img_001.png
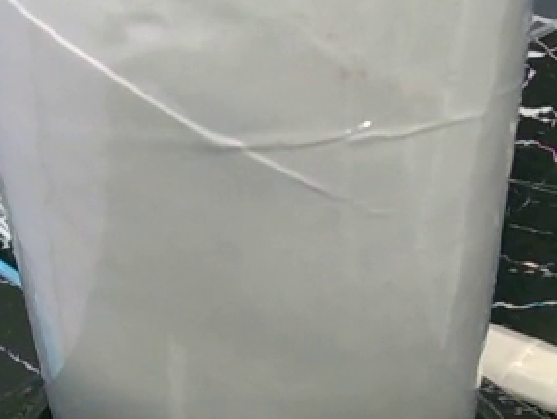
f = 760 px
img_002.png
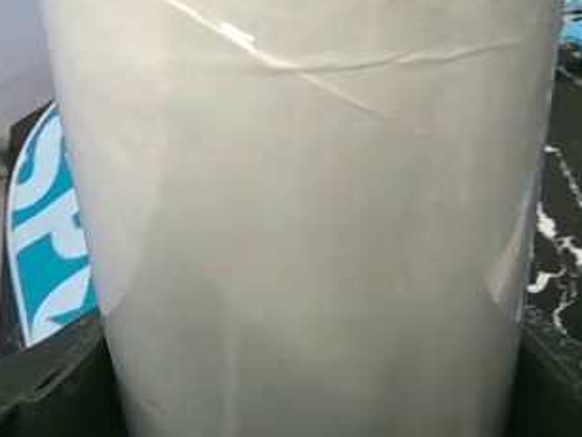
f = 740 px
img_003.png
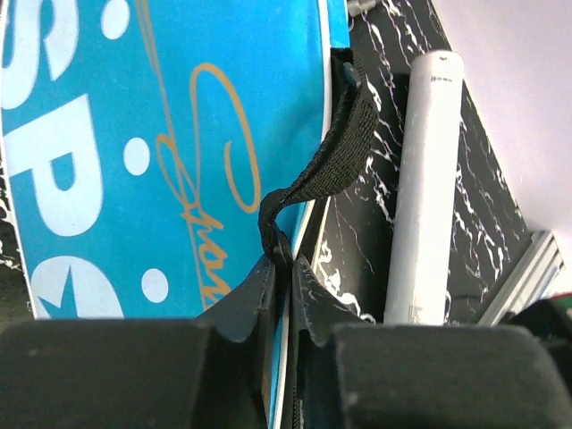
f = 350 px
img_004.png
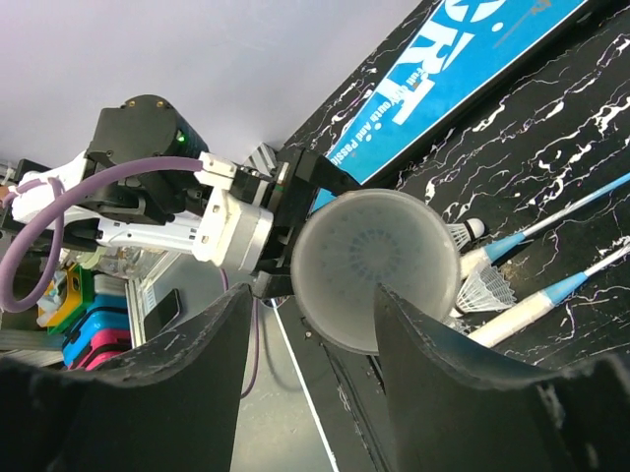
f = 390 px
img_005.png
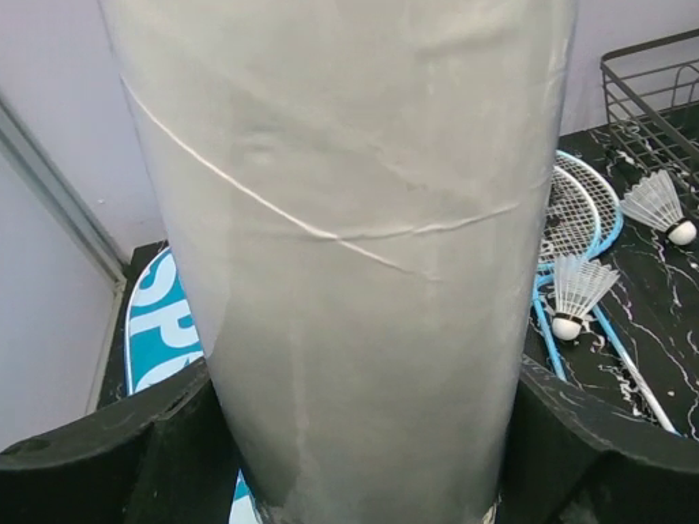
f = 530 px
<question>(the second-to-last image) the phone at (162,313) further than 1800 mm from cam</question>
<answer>no</answer>
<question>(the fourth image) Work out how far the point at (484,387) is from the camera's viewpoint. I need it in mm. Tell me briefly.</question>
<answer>It's about 52 mm away.</answer>
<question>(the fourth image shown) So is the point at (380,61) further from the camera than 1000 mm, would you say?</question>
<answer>no</answer>
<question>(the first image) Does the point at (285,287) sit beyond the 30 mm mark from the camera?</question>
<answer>yes</answer>
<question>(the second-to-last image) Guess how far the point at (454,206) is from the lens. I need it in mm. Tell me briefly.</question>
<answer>551 mm, roughly.</answer>
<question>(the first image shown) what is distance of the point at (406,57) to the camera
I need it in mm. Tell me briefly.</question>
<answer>Estimated at 70 mm.</answer>
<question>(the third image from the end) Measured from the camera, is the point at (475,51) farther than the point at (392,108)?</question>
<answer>yes</answer>
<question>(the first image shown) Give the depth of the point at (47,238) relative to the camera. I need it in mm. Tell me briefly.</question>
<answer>About 82 mm.</answer>
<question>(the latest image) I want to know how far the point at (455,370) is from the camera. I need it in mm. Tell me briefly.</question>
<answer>Around 78 mm.</answer>
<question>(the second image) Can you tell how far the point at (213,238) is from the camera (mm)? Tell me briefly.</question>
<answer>The point at (213,238) sits about 78 mm away.</answer>
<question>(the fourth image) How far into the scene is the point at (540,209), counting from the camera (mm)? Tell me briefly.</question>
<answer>479 mm.</answer>
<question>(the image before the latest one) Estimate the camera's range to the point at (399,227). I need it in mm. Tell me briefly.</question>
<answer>Approximately 194 mm.</answer>
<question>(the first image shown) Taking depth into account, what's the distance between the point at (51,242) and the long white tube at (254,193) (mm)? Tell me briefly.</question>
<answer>25 mm</answer>
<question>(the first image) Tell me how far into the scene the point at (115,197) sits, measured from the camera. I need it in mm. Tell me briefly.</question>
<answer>About 75 mm from the camera.</answer>
